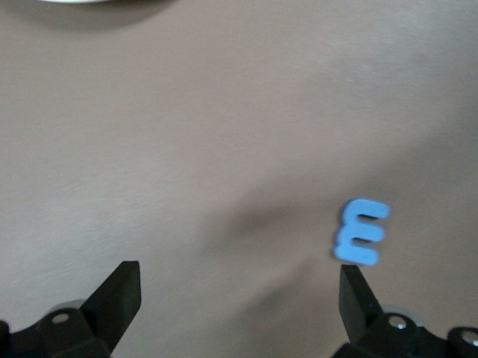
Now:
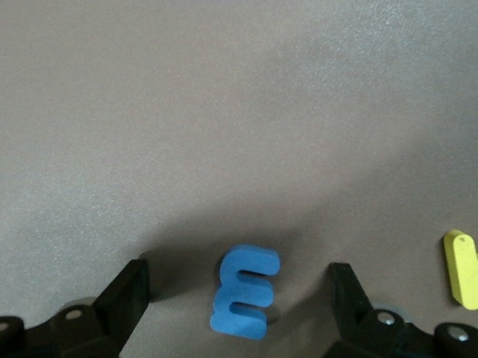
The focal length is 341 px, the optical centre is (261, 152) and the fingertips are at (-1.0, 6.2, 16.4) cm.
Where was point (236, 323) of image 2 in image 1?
[354, 253]
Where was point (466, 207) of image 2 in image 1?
out of view
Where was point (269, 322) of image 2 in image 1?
[380, 252]
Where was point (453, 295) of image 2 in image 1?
out of view
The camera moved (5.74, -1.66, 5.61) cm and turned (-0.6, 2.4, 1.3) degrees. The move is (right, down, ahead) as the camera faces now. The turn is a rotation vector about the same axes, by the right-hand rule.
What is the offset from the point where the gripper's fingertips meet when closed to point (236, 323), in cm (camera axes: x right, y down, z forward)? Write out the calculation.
Same point in image 1: (354, 253)
Lens distortion: small
Without the rotation = (354, 253) rotated by (0.6, -2.4, -1.3) degrees = (341, 246)
Disparity in x = 341 - 236 = 105 px
Pixels from centre = 341 - 261 = 80 px
Depth = (focal length * move right - pixels from centre * move ahead) / disparity = (341 * 5.74 - 80 * 5.61) / 105 = (1957.34 - 448.8) / 105 = 1508.54 / 105 = 14.4 cm
Right of the camera = (x - centre x) * depth / focal length = (236 - 261) * 14.4 / 341 = -1.1 cm
Down from the camera = (y - centre y) * depth / focal length = (323 - 152) * 14.4 / 341 = 7.2 cm
Offset = (right, down, depth) - fingertips = (-1.1, 7.2, 14.4) - (-1.0, 6.2, 16.4) = (-0.1, 1.0, -2.0) cm
Between the fingers? yes
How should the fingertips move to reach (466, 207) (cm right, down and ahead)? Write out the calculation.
Same point in image 1: out of view, so can't triangulate
Depth by eye ~ 14.6 cm
Right of the camera = (x - centre x) * depth / focal length = (466 - 261) * 14.6 / 341 = 8.8 cm
Down from the camera = (y - centre y) * depth / focal length = (207 - 152) * 14.6 / 341 = 2.4 cm
Offset = (right, down, depth) - fingertips = (8.8, 2.4, 14.6) - (-1.0, 6.2, 16.4) = (9.8, -3.8, -1.8) cm
Between the fingers? no
